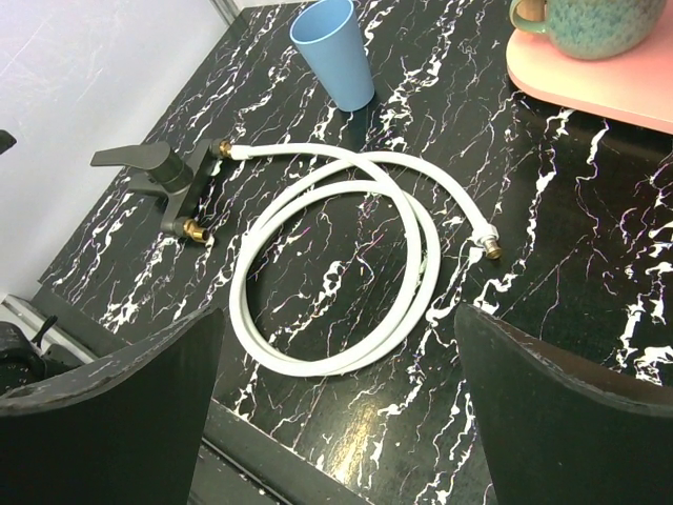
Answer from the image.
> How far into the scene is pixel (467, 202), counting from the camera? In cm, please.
44.1
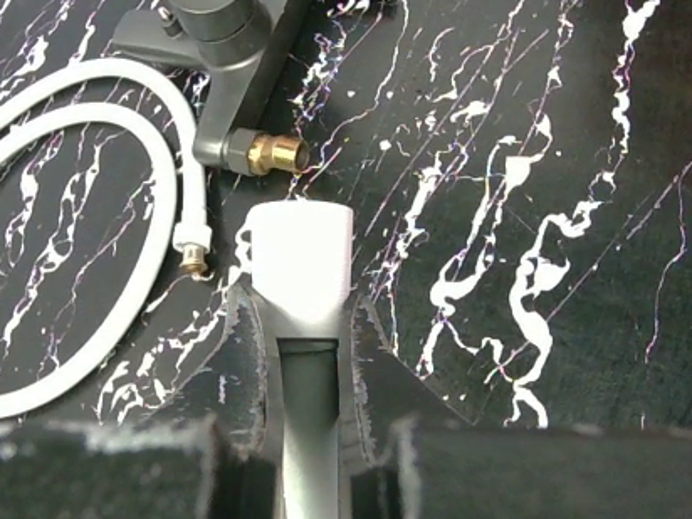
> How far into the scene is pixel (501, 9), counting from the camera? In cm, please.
39.6
